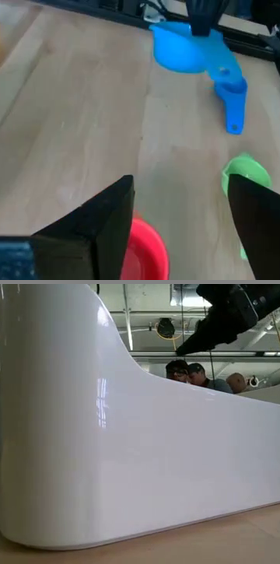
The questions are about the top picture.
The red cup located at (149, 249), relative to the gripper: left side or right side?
left
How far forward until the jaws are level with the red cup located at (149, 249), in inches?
3.5 in
